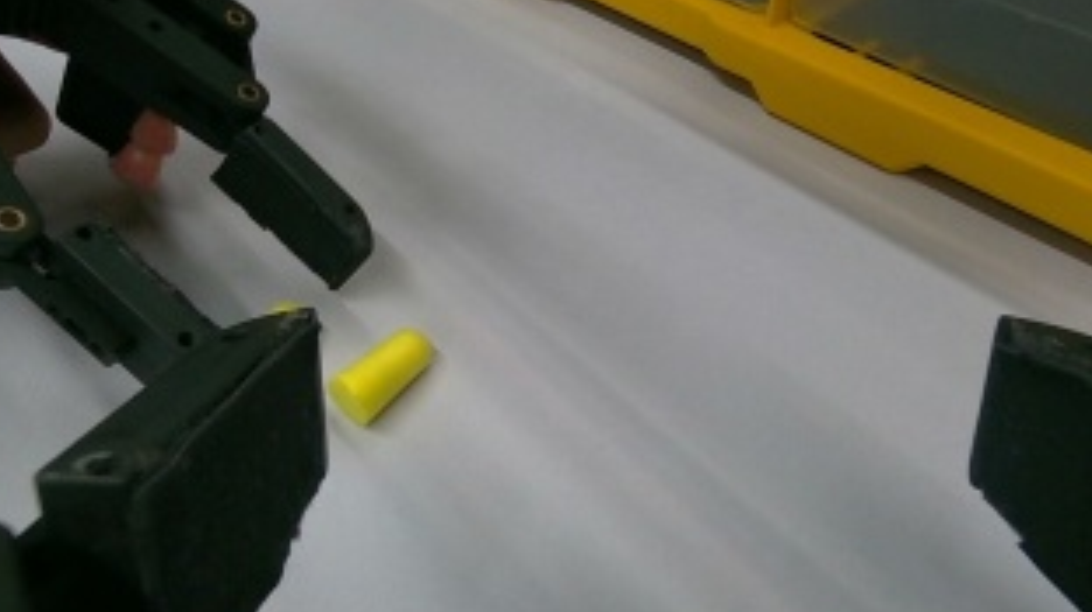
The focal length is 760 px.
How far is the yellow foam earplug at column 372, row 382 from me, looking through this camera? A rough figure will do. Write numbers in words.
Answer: one hundred sixty-five millimetres
